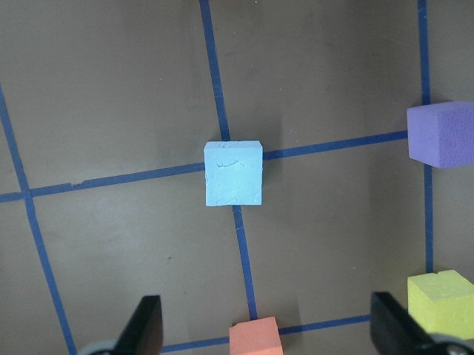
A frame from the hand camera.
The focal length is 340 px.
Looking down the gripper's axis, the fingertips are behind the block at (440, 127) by eight inches.
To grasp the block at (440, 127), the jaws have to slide right.
